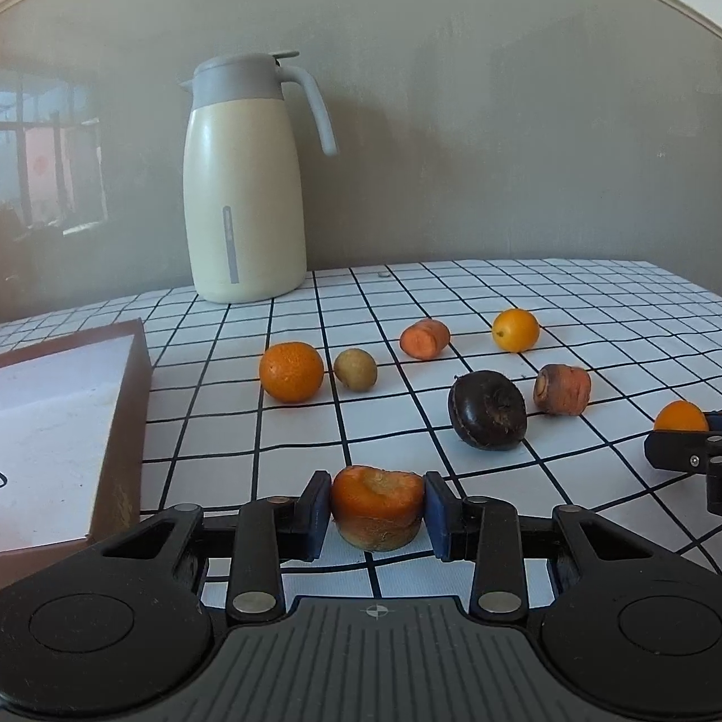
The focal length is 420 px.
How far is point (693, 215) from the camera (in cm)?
59.5
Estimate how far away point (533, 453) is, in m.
0.204
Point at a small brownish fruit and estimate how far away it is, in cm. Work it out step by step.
Pixel: (355, 369)
Endpoints: (339, 354), (374, 385)
Size in pixels = sqrt((374 - 339)**2 + (385 - 354)**2) = 47 px
Real size ~ 2.8 cm
Distance from the camera = focal length * real size / size in pixels = 420 * 2.8 / 47 = 25.0 cm
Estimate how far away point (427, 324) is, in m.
0.291
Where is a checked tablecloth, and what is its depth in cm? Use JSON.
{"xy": [629, 308], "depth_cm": 39.7}
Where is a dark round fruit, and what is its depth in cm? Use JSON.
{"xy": [487, 408], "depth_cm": 19.7}
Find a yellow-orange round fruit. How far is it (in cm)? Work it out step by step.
Pixel: (515, 329)
Endpoints: (512, 353), (520, 308)
Size in pixels = sqrt((520 - 512)**2 + (353 - 308)**2) = 46 px
Real size ~ 3.4 cm
Distance from the camera = focal length * real size / size in pixels = 420 * 3.4 / 46 = 31.0 cm
